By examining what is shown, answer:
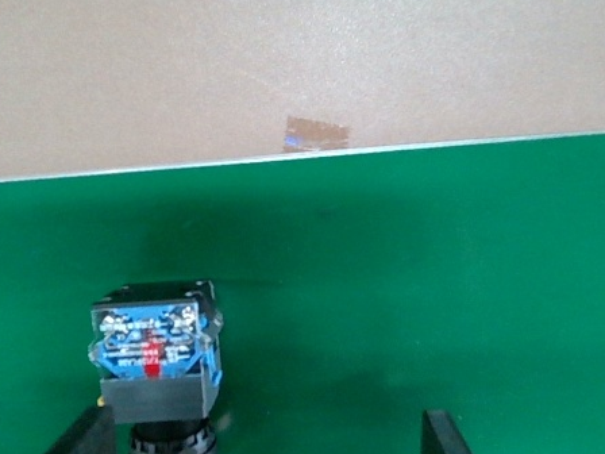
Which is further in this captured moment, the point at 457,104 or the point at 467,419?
the point at 457,104

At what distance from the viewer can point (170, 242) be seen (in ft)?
0.59

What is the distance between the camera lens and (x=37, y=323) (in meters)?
0.18

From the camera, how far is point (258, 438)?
191 millimetres

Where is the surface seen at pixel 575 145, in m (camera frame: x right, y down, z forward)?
(0.091, -0.027, 0.173)

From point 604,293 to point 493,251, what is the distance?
1.70 inches

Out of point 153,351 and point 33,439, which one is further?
point 33,439

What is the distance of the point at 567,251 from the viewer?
0.588 ft

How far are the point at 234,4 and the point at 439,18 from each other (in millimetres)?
91

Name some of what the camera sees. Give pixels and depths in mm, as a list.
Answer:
- green-capped button (158, 379): 150 mm

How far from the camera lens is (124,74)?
9.38 inches

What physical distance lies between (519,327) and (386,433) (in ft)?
0.20

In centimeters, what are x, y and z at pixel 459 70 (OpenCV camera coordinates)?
(7.1, -7.1, 23.6)

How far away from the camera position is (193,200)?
17.7 centimetres

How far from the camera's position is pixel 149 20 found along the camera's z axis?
0.23 m

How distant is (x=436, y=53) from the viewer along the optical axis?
23.5 cm

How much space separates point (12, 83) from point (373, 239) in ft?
0.60

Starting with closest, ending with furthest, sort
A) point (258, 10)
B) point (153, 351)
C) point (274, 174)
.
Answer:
point (153, 351)
point (274, 174)
point (258, 10)
